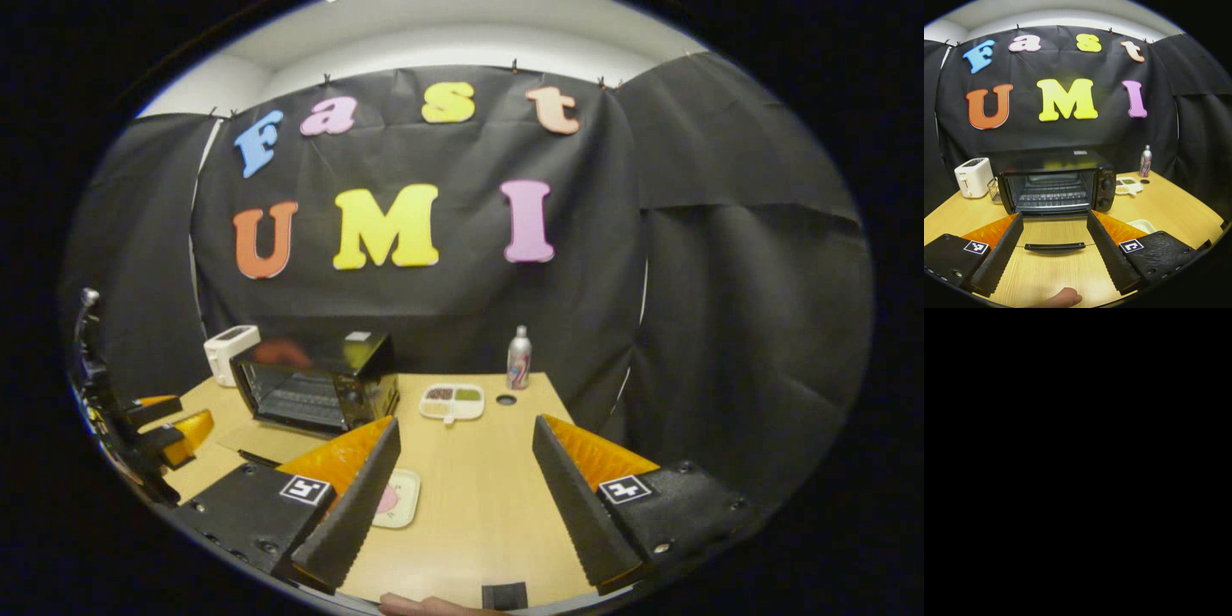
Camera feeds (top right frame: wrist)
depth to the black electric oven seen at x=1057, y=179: 551 millimeters.
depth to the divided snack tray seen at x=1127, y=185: 556 millimeters.
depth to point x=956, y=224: 250 millimeters.
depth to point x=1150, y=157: 619 millimeters.
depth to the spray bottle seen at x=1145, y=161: 619 millimeters.
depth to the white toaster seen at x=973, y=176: 422 millimeters.
